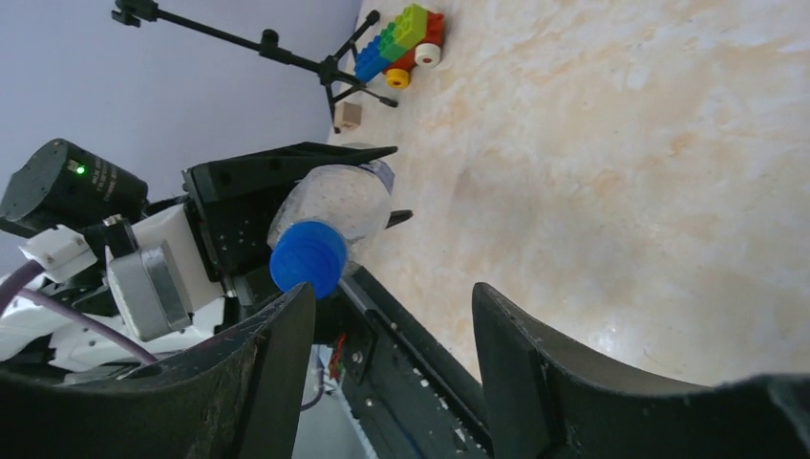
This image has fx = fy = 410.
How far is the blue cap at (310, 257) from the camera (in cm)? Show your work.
Real size ≈ 2.9 cm
Opposite edges: (273, 250), (344, 265)
Apparent size = √((344 - 273)² + (265 - 250)²) = 73 px
Distance from the camera = focal length · real size / apparent size = 410 · 2.9 / 73 = 16.3 cm
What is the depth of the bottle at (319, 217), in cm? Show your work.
Real size ≈ 5.1 cm
Opposite edges: (288, 197), (368, 249)
Apparent size = √((368 - 288)² + (249 - 197)²) = 95 px
Distance from the camera = focal length · real size / apparent size = 410 · 5.1 / 95 = 22.0 cm
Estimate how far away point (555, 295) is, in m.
0.285
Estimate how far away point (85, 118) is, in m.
0.607
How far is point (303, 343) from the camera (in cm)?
12.8
